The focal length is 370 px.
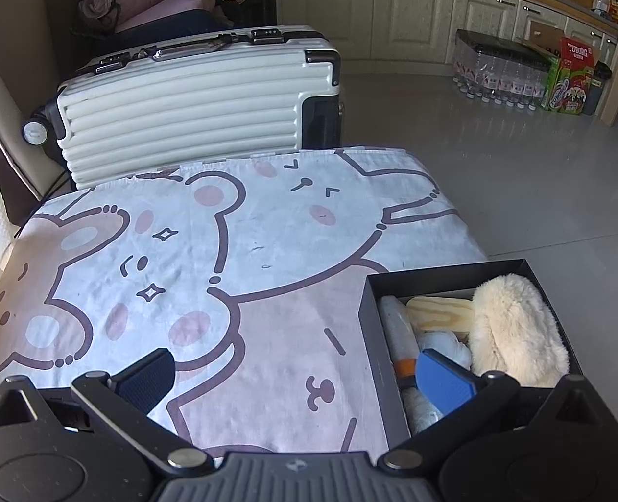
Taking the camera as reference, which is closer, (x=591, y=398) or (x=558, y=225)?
(x=591, y=398)

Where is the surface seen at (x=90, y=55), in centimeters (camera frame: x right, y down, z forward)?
(-48.3, -45.0, 63.1)

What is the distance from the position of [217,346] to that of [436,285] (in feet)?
0.801

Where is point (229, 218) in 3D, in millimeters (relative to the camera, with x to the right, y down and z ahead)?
(-112, -46, 510)

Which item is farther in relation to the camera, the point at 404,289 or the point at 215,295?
the point at 215,295

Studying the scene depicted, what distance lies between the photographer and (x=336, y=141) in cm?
65.2

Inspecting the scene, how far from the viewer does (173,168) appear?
1.898 ft

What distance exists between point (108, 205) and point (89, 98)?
0.595 ft

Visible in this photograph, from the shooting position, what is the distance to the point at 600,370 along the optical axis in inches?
20.25

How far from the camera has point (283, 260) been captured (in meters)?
0.456

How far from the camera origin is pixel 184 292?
0.420 meters

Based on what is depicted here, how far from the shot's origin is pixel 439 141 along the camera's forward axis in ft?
3.363

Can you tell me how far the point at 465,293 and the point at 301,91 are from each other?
390 mm

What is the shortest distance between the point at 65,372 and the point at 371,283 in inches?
14.21

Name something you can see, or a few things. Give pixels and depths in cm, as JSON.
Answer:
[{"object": "bear-print cloth", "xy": [208, 252], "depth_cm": 46.4}, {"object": "plush", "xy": [512, 336], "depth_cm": 30.7}, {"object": "white ribbed suitcase", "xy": [194, 110], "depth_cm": 53.2}, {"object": "box", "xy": [375, 350], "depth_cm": 33.6}]

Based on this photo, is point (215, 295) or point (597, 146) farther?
point (597, 146)

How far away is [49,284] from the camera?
0.430 m

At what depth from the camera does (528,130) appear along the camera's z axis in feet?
3.786
